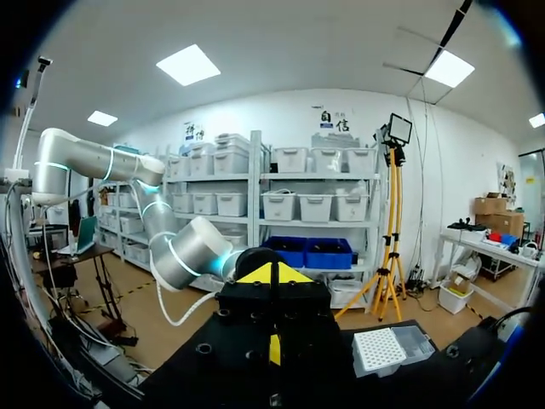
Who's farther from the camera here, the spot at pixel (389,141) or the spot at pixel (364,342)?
In terms of distance to the camera, between the spot at pixel (389,141) and the spot at pixel (364,342) the larger belongs to the spot at pixel (389,141).
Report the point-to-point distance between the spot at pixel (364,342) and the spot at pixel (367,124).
Measured point to point, the spot at pixel (364,342) and the spot at pixel (367,124) are 228 centimeters apart.
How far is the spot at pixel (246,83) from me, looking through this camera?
The z-distance from the camera to the spot at pixel (246,83) is 196 centimeters.
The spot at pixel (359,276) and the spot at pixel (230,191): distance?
The distance separating the spot at pixel (359,276) and the spot at pixel (230,191) is roughly 188 centimeters.
